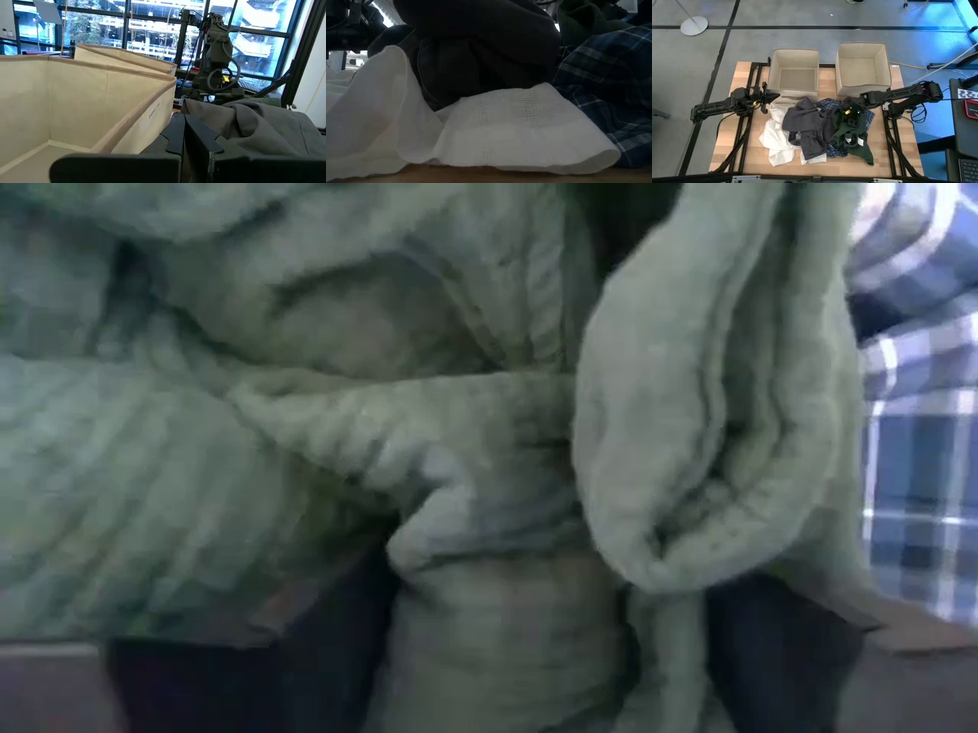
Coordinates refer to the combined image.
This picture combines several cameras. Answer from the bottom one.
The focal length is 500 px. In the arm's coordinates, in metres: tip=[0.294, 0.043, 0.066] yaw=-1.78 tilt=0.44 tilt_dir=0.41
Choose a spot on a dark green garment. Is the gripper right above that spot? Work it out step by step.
Dark green garment: at (505, 535)
Where the gripper would land: (536, 543)
Gap right in the picture ≈ 0.000 m
Gap up in the picture ≈ 0.006 m
Picture right, in the arm's axes = (cos(yaw), sin(yaw)) = (cos(-1.78), sin(-1.78)) = (-0.208, -0.978)
Picture up, in the arm's axes = (-sin(yaw), cos(yaw)) = (0.978, -0.208)
Move = gap right × picture right + gap up × picture up = 0.000 × (-0.208, -0.978) + 0.006 × (0.978, -0.208) = (0.006, -0.001) m
New position = tip + move = (0.294, 0.043) + (0.006, -0.001) = (0.300, 0.042) m
Distance to move = √(0.006² + (-0.001)²) = 0.006 m
Lined up (within 0.02 m)? 0.006 < 0.02, so yes
